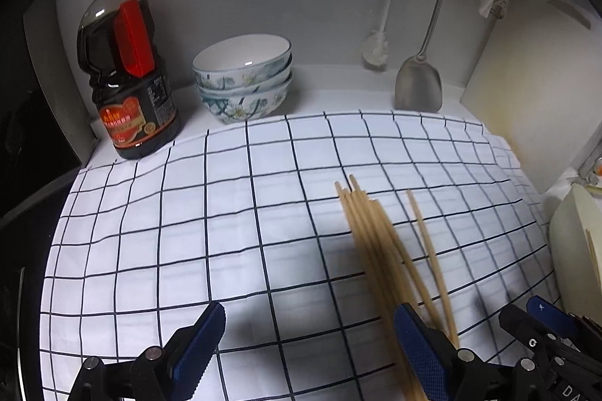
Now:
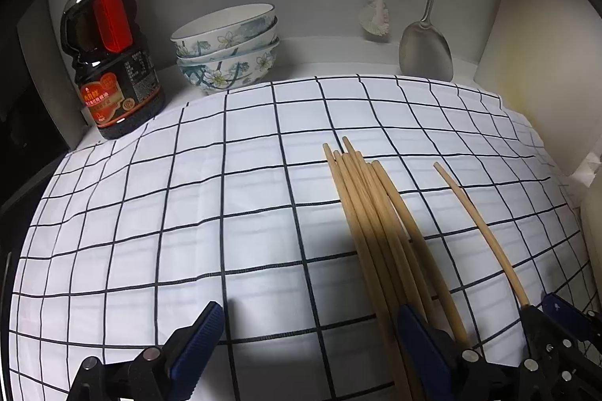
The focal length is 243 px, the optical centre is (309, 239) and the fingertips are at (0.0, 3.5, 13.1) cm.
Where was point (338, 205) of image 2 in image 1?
[350, 235]
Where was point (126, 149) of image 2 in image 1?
[152, 174]
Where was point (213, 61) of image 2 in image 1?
[236, 96]
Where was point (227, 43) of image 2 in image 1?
[250, 81]
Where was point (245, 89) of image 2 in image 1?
[262, 121]
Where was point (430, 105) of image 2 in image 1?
[420, 139]
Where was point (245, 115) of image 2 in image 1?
[267, 150]
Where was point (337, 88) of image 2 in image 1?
[343, 125]
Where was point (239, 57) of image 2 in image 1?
[260, 94]
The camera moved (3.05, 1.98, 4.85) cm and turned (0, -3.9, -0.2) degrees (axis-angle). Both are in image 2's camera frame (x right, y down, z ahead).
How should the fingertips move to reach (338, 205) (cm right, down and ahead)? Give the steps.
Same point in image 1: (350, 235)
Lens distortion: small
Without the rotation = (350, 235) rotated by (0, 3.9, 0.2) degrees = (367, 235)
Shift in y = 235 - 205 = 30 px
Pixels from centre = 235 - 239 = -4 px
Depth = (focal length * move down - pixels from centre * move ahead) / shift = (243 * 1.98 - (-4) * 4.85) / 30 = (481.14 - (-19.4)) / 30 = 500.54 / 30 = 16.7 cm
Right of the camera = (x - centre x) * depth / focal length = (338 - 309) * 16.7 / 243 = 2.0 cm
Down from the camera = (y - centre y) * depth / focal length = (205 - 239) * 16.7 / 243 = -2.3 cm
From the fingertips = (right, down, depth) - fingertips = (2.0, -2.3, 16.7) - (0.0, 3.5, 13.1) = (2.0, -5.8, 3.6) cm
Would closing now pinch that exact spot? no
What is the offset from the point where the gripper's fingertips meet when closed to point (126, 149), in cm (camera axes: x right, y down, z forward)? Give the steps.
Same point in image 1: (152, 174)
Lens distortion: too large to triangulate
Depth ~ 18.4 cm
Right of the camera ~ -18.8 cm
Down from the camera ~ -9.2 cm
From the fingertips = (right, down, depth) - fingertips = (-18.8, -9.2, 18.4) - (0.0, 3.5, 13.1) = (-18.8, -12.7, 5.3) cm
Would closing now pinch that exact spot? no
